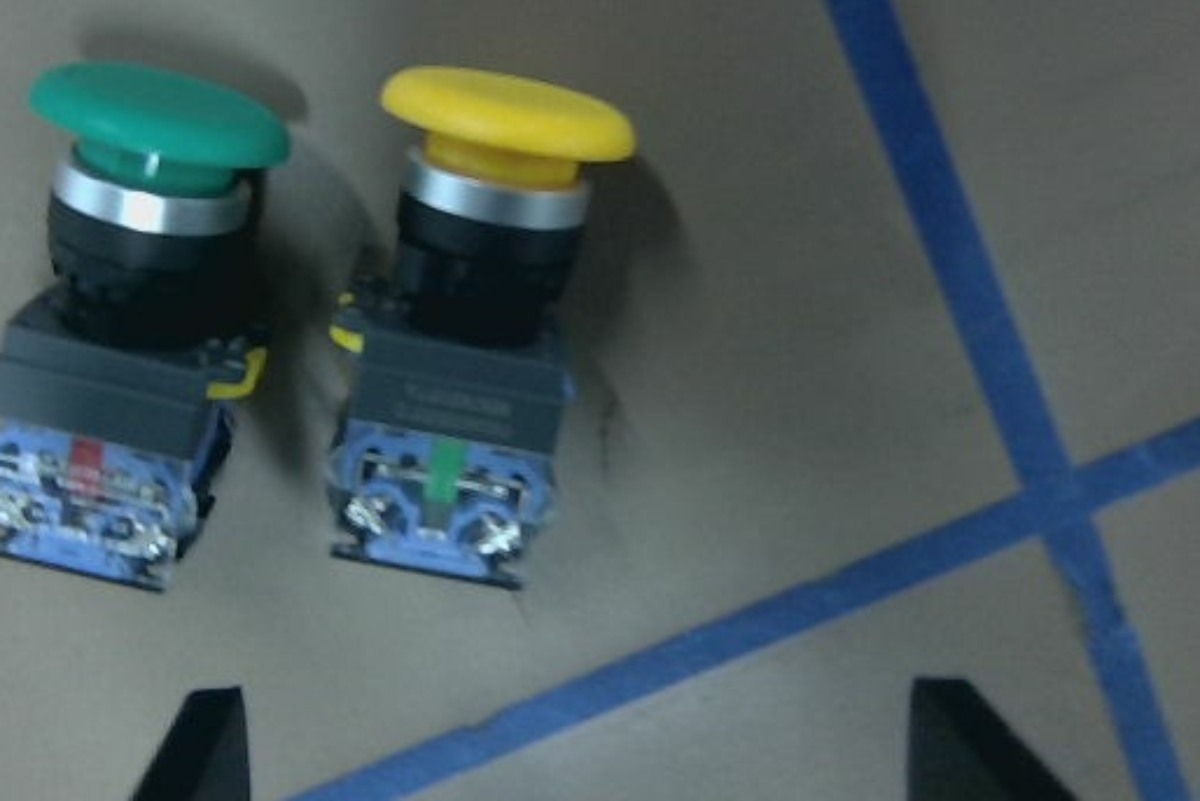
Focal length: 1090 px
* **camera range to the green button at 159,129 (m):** 0.181
